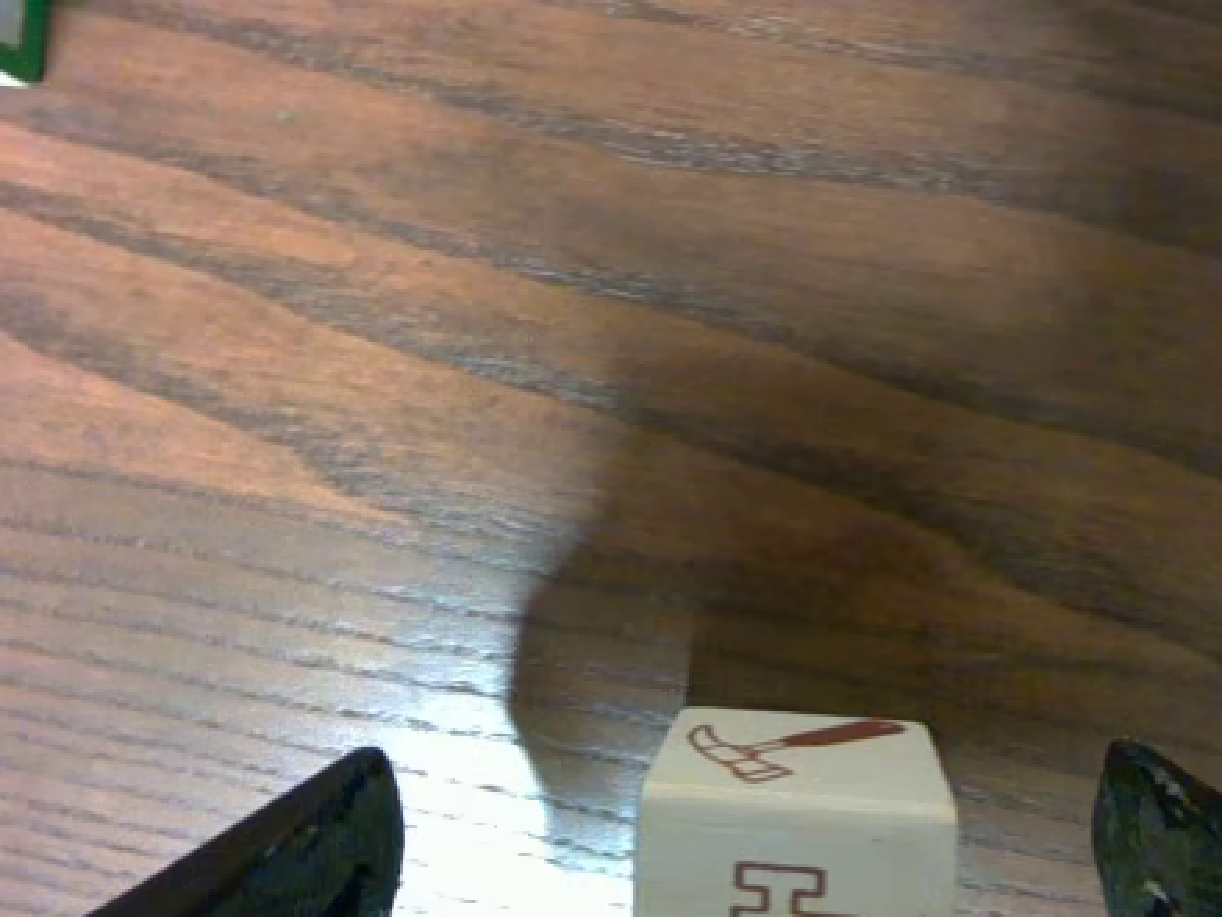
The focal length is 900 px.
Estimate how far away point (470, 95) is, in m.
0.12
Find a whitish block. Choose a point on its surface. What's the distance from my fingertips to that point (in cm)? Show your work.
Where the fingertips would meet: pixel (728, 827), depth ≈ 9.5 cm
Whitish block: pixel (798, 807), depth ≈ 8.3 cm
Ahead = object depth - fingertip depth = 8.3 - 9.5 = -1.2 cm
Right of the fingertips ≈ 0.7 cm
Down from the fingertips ≈ -0.6 cm
Total distance = √(ahead² + right² + down²) = √((-1.2)² + 0.7² + (-0.6)²) = 1.5 cm
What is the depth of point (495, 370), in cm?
11.7
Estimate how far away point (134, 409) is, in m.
0.12
